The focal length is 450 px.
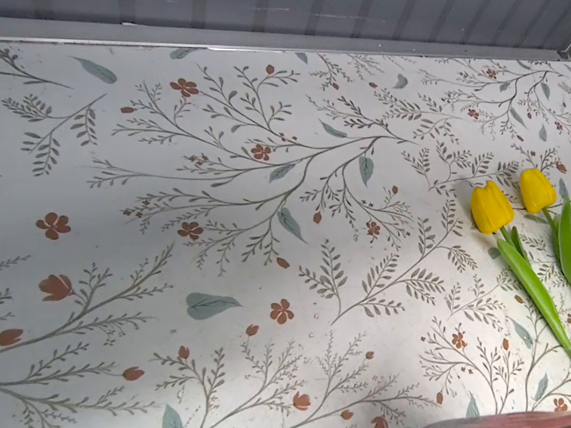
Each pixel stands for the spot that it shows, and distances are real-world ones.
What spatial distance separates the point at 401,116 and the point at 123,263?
0.280 m

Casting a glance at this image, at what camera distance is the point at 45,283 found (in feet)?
1.014

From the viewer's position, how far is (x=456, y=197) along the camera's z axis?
16.28 inches

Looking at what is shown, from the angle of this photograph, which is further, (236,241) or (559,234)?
(559,234)

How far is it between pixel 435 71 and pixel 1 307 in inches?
16.91

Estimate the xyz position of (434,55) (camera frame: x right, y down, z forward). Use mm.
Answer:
(181, -179, 541)

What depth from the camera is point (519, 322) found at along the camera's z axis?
0.353 meters

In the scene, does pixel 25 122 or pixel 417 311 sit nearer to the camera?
pixel 417 311

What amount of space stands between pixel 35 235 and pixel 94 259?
33 millimetres

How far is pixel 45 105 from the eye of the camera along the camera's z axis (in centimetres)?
37.6

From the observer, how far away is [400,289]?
0.348m

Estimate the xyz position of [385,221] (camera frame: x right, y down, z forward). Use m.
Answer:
(0.087, 0.005, 0.382)

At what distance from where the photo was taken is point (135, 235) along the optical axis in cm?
33.6

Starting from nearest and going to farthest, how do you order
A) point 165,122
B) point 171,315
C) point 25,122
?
point 171,315, point 25,122, point 165,122

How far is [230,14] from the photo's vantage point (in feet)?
1.503

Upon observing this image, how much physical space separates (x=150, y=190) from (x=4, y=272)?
3.60 inches

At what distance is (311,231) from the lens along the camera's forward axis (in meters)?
0.361

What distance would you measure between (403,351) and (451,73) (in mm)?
332

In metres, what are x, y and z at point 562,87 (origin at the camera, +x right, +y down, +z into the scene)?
(0.382, -0.170, 0.569)

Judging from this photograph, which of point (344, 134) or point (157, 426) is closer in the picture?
point (157, 426)

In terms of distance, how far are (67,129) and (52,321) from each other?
0.430 ft

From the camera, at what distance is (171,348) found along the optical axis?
0.977 ft

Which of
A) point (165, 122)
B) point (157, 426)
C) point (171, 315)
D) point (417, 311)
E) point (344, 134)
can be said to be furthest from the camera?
point (344, 134)
